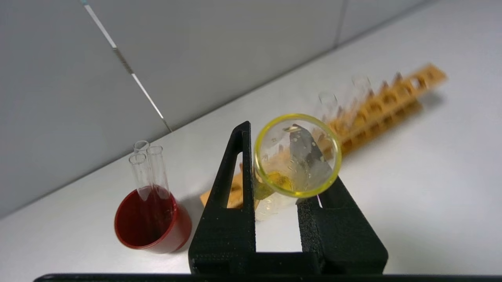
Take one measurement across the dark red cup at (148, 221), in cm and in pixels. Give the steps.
Physical size ~ 10.5 cm
Opposite edges: (115, 217), (191, 227)
Apparent size = sqrt((191 - 115)**2 + (227 - 217)**2) = 77 px
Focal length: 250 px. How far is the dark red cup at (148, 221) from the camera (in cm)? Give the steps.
Depth = focal length * physical size / apparent size = 250 * 10.5 / 77 = 34.1 cm
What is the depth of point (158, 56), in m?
0.368
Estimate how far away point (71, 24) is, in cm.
28.7
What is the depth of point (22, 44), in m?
0.279
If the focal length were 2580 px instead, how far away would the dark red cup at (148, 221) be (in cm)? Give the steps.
Depth = focal length * physical size / apparent size = 2580 * 10.5 / 77 = 351.8 cm
